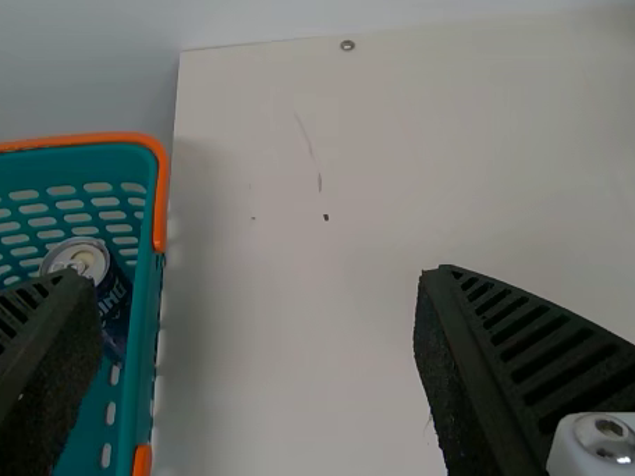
- nearer item, the spot at pixel (x=134, y=348) vs the spot at pixel (x=515, y=240): the spot at pixel (x=134, y=348)
- camera proximity the basket near (x=134, y=394) vs the spot at pixel (x=359, y=379): the basket near (x=134, y=394)
- the spot at pixel (x=262, y=27) distance to camera: 533 mm
- lens-to-spot at pixel (x=449, y=256) distance: 408 mm
